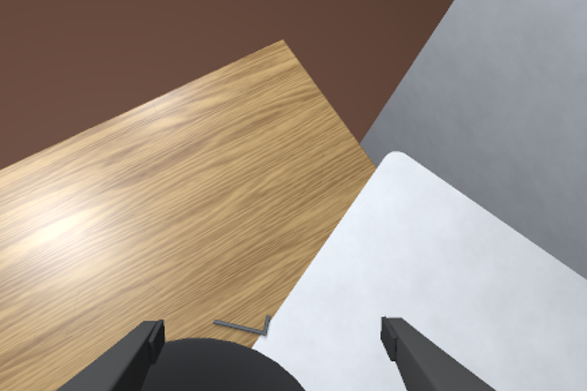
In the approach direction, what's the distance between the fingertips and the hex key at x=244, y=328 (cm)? 24 cm
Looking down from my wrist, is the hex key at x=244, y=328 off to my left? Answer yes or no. Yes
